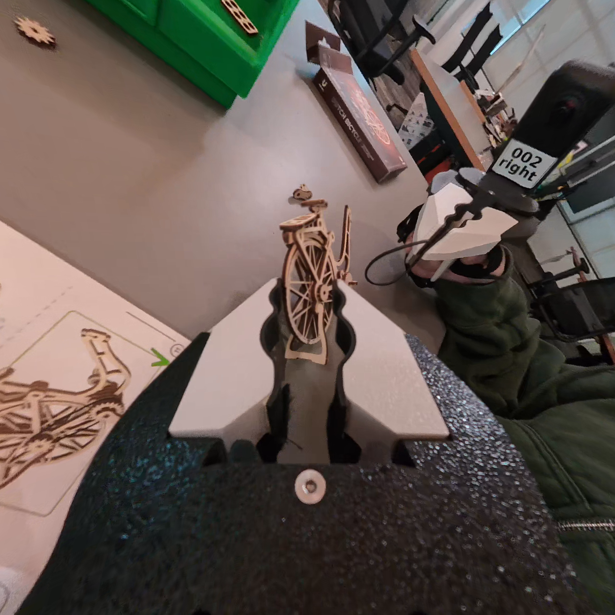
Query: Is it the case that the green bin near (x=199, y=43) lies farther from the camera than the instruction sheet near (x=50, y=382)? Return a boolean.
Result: true
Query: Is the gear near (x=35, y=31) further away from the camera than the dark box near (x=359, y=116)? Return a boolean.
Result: false
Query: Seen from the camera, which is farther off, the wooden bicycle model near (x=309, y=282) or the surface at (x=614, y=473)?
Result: The surface at (x=614, y=473) is further away.
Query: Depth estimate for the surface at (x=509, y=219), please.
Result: Close to 20.1 centimetres.
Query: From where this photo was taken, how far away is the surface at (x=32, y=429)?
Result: The depth is 8.9 centimetres.
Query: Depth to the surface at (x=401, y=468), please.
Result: Around 5.2 centimetres.
